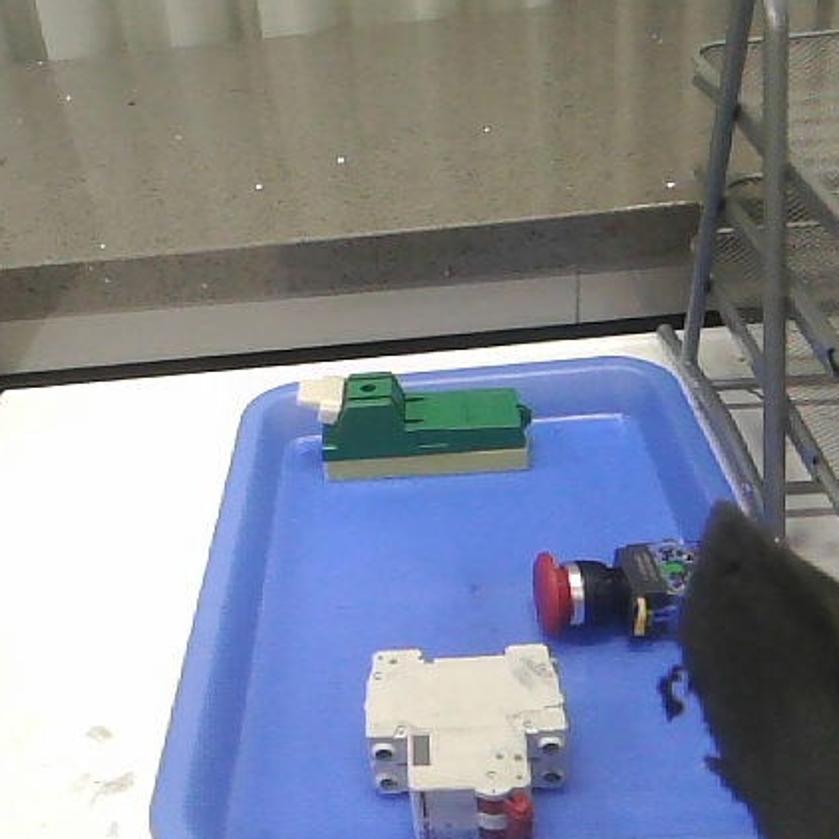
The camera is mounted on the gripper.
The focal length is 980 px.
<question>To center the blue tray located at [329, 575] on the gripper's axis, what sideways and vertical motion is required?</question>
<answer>0.003 m left / 0.201 m down</answer>
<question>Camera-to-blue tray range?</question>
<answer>About 0.497 m</answer>
